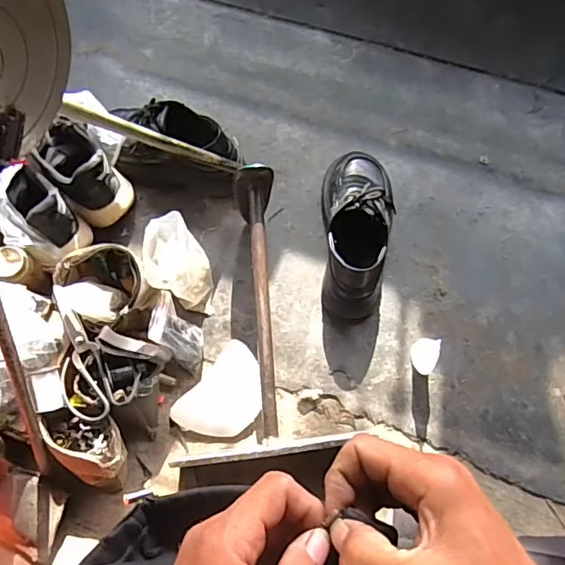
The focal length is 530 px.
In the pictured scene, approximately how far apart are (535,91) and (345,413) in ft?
1.93

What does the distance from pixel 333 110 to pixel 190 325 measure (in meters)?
0.42

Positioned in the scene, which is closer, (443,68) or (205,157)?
(205,157)

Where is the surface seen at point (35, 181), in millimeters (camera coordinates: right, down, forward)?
(-344, -139, 723)

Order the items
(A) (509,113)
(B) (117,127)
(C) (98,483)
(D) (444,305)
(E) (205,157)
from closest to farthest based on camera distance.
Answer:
(B) (117,127) < (C) (98,483) < (E) (205,157) < (D) (444,305) < (A) (509,113)

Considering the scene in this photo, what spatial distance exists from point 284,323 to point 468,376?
0.26 metres

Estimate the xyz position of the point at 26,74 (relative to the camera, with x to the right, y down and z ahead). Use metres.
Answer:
(-0.199, -0.161, 0.409)

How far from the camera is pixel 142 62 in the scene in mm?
900

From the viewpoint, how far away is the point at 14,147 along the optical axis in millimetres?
423

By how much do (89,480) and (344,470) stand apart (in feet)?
1.50

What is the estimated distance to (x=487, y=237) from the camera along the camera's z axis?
0.81m

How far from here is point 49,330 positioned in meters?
0.65

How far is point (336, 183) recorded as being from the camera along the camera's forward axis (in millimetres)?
769

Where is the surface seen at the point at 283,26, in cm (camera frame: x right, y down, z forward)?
(0.0, -42.7, 91.6)

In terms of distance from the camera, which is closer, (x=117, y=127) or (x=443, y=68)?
(x=117, y=127)

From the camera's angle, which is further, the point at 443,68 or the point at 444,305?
the point at 443,68

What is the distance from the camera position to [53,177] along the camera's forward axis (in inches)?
28.60

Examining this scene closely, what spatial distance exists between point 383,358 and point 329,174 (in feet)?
0.93

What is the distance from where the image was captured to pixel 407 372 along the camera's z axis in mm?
733

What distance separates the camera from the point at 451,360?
74.1cm

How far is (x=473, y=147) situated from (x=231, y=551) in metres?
0.77

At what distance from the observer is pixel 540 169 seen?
84.2cm

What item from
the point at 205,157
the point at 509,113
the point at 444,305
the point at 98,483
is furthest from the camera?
the point at 509,113
